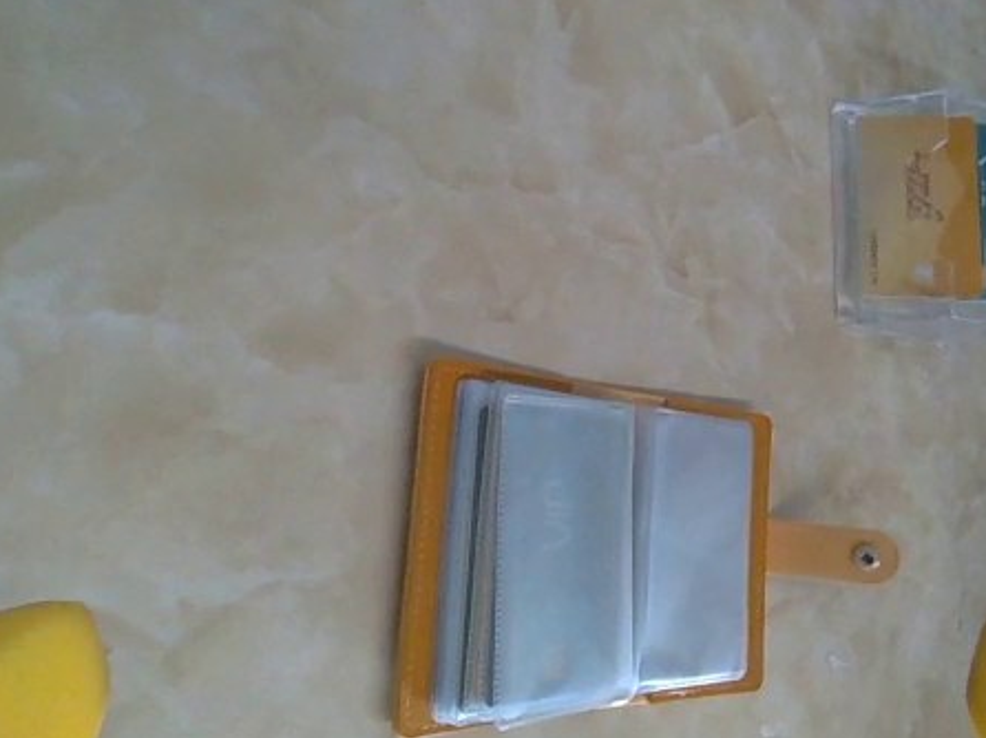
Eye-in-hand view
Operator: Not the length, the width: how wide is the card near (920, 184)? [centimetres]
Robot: approx. 5.4 centimetres
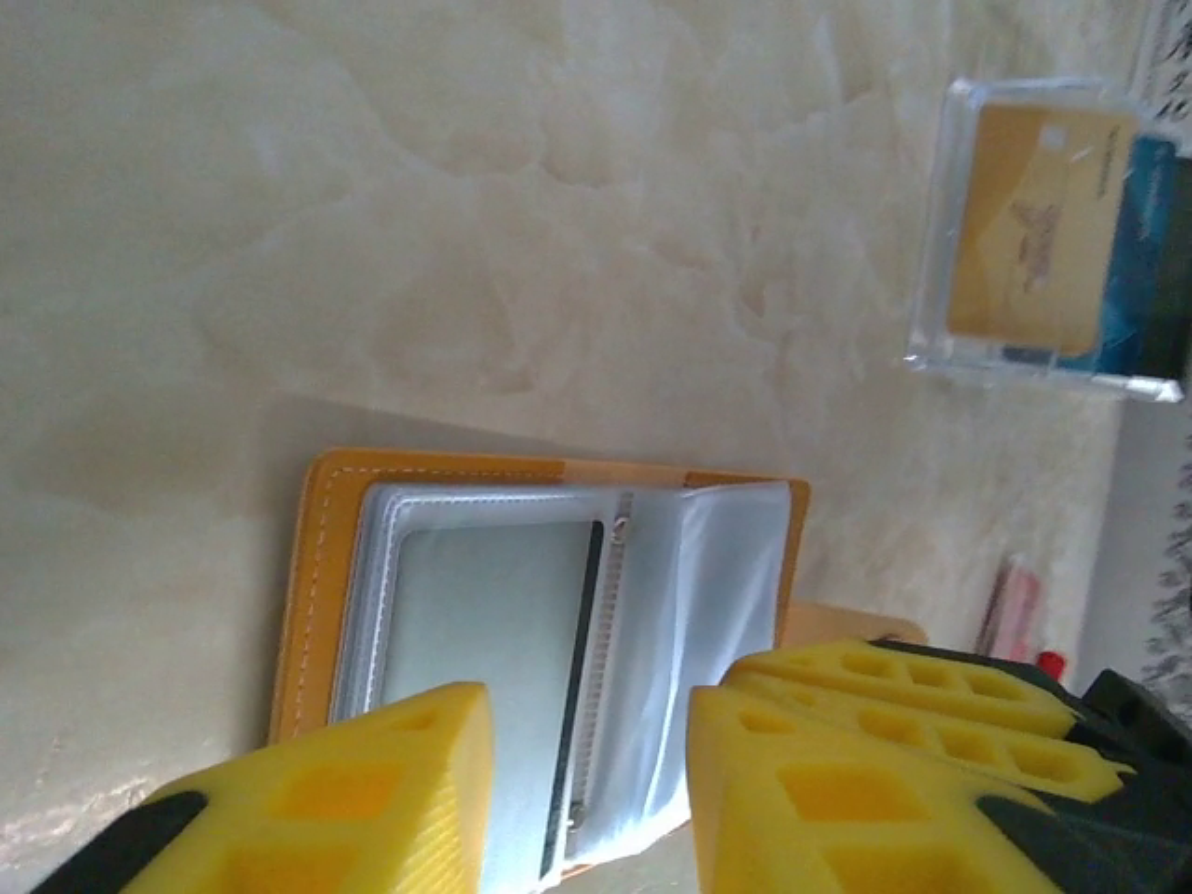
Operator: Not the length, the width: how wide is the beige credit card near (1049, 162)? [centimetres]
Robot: approx. 5.4 centimetres
